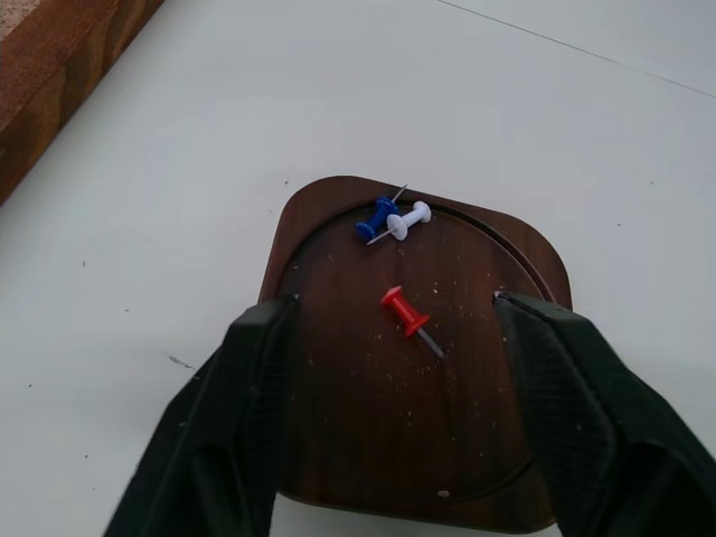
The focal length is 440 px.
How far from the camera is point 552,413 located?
0.075 meters

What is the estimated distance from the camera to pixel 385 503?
0.347ft

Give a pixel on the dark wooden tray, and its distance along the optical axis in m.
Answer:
(380, 437), 0.113 m

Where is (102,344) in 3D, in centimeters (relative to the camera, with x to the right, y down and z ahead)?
(-6.5, 2.0, 11.2)

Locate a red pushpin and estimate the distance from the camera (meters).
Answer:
(405, 313), 0.129 meters

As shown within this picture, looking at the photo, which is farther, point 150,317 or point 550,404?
point 150,317

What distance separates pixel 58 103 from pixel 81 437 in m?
0.098

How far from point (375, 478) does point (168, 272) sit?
3.11 inches

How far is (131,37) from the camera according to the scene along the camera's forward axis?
15.6 cm

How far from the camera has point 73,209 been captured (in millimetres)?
125

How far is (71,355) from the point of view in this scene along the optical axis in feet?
0.358

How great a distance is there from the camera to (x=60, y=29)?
13.5 cm

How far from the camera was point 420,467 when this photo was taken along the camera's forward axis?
0.366 feet

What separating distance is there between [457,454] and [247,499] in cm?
6.7

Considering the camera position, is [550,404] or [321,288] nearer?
[550,404]

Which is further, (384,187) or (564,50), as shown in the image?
(564,50)

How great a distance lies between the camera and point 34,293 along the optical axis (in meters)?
0.113

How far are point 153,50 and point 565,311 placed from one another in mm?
162

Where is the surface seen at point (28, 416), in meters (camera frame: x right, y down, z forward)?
(-0.076, 0.035, 0.101)
